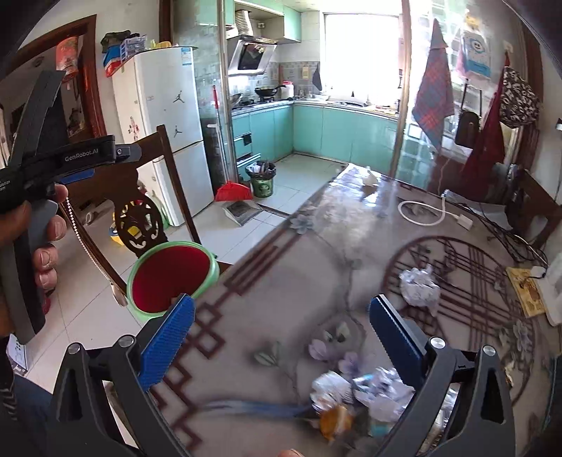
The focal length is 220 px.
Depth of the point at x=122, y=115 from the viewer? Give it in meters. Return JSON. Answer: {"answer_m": 1.187}
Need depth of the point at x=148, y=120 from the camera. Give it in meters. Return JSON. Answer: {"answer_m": 1.101}
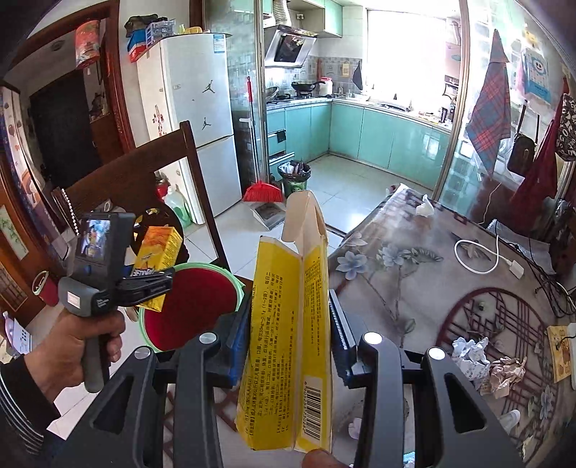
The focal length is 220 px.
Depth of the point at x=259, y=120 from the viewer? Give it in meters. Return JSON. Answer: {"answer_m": 1.406}
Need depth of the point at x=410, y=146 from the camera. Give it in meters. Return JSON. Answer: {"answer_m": 2.045}
